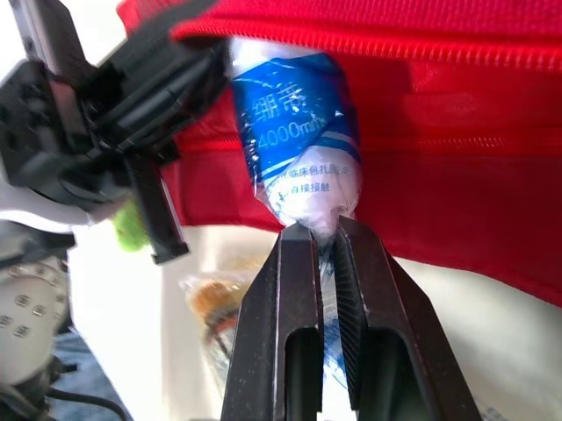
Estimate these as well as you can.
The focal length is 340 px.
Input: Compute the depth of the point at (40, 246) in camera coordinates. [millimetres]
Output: 169 millimetres
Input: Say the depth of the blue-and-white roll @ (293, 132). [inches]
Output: 4 inches
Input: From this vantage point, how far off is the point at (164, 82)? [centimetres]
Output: 11 centimetres
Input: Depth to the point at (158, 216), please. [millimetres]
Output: 139 millimetres
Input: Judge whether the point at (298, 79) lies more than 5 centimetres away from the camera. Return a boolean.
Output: true
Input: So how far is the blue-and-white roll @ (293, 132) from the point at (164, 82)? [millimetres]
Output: 46 millimetres
